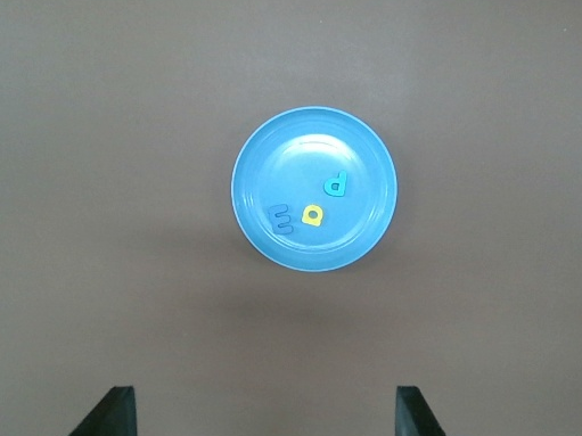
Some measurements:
Is the blue plate at pixel <312, 183> to the gripper's left or to its right?
Answer: right
What up/down adjustment of the end effector, in its own frame, centers it on the blue plate at pixel <312, 183>?
Answer: 8.4 centimeters up
What distance is the blue plate at pixel <312, 183> from the camera at?
Answer: about 54.2 centimeters
